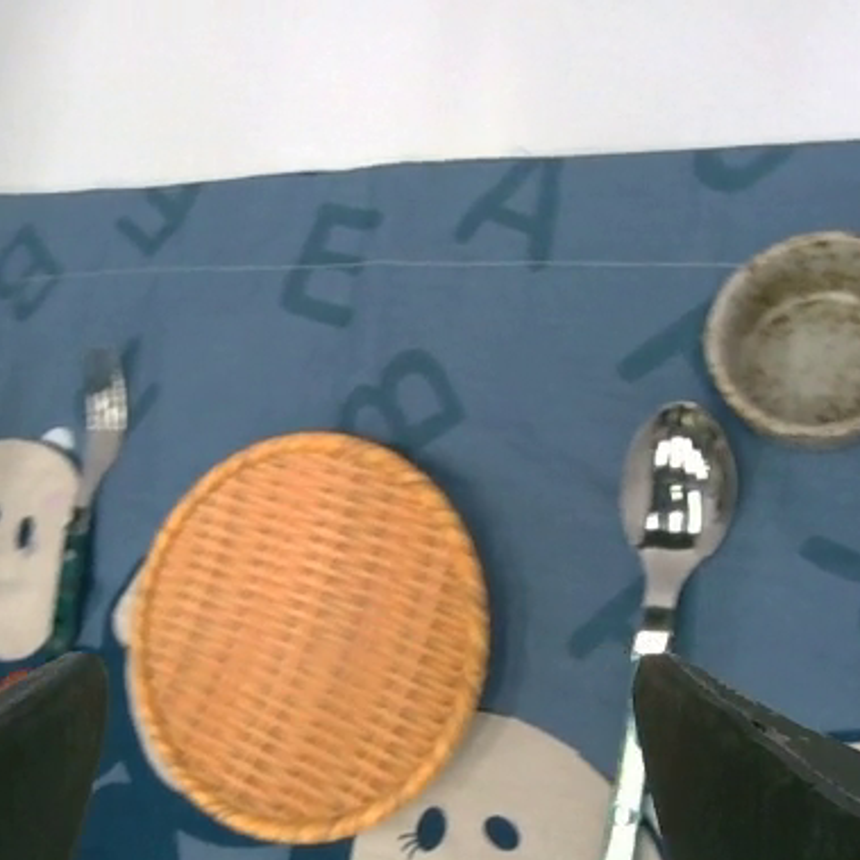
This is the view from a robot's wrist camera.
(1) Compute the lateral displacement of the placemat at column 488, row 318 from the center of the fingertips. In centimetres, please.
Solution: 4.8 cm to the right
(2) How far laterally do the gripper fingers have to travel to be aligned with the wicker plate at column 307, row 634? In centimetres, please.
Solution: 3.3 cm to the left
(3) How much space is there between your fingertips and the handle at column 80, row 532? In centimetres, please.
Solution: 36.3 cm
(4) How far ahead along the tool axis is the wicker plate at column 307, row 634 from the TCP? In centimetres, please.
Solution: 15.1 cm
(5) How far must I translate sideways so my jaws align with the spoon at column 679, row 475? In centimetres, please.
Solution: 11.1 cm to the right
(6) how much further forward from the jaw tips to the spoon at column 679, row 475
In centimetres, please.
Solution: 15.2 cm
